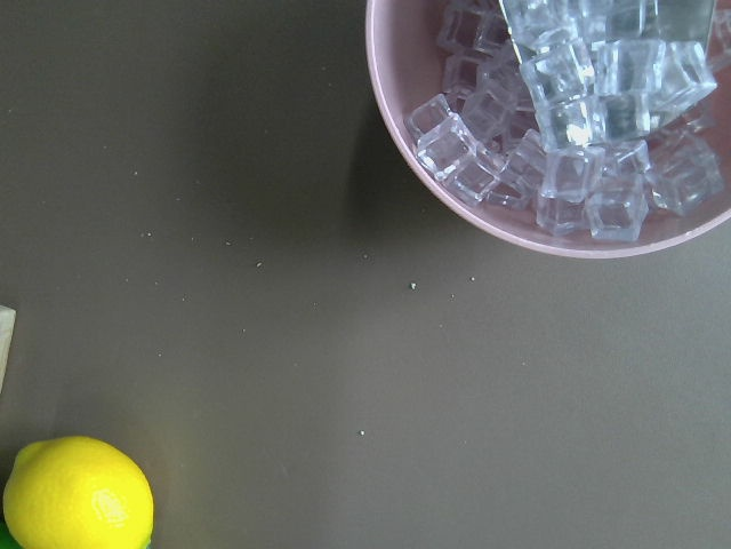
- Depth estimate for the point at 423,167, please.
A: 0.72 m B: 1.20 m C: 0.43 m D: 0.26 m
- D
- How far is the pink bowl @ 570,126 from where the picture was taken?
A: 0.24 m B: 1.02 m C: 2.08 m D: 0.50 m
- A
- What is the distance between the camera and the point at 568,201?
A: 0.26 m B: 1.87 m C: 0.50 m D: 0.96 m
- A
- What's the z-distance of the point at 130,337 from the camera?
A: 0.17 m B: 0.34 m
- B
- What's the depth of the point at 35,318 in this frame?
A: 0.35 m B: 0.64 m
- A
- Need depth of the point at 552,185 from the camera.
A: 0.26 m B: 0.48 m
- A
